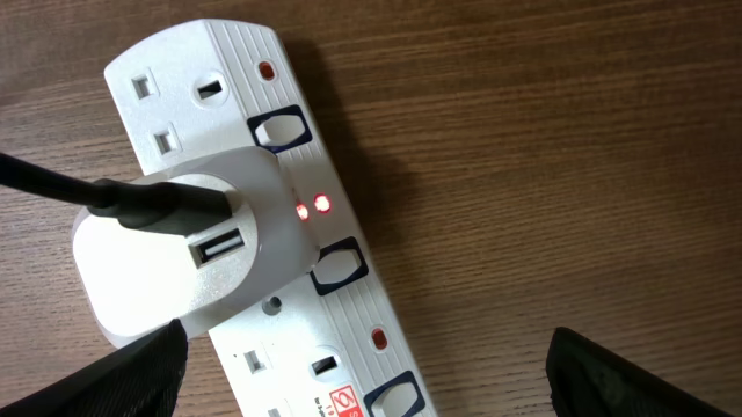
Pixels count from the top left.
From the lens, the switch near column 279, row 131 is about 14 centimetres away.
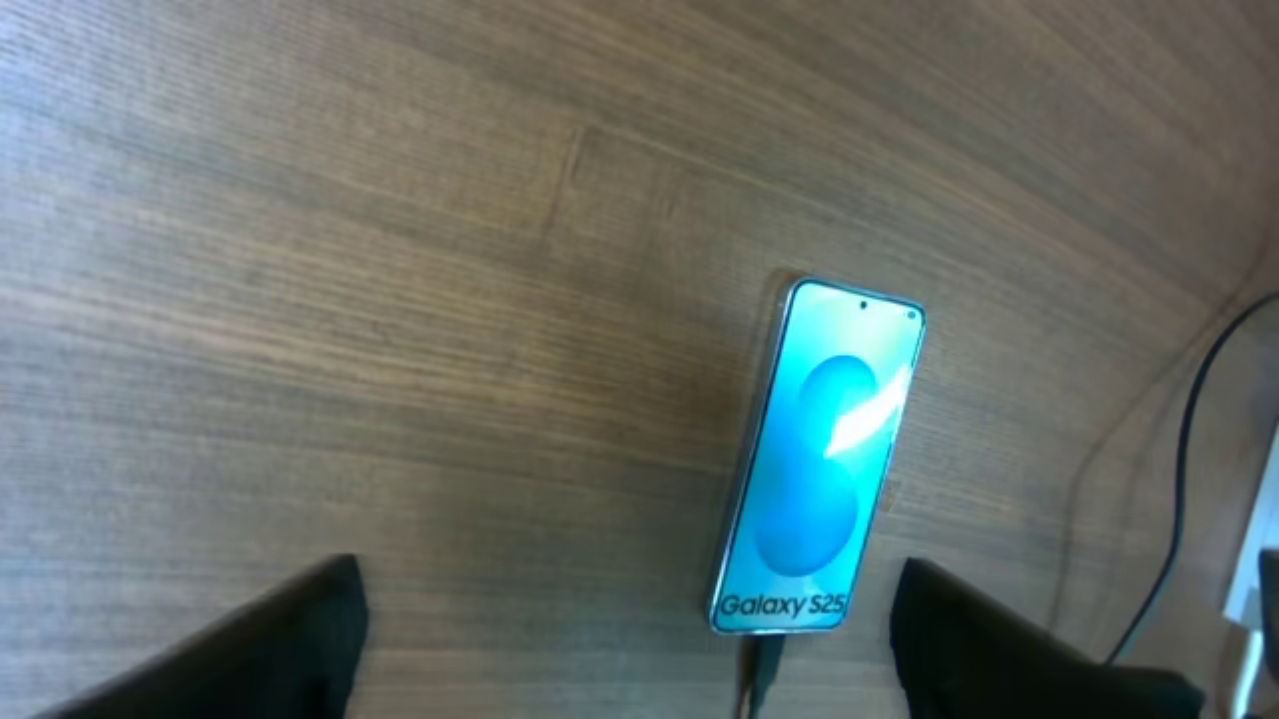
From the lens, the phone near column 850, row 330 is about 26 centimetres away.
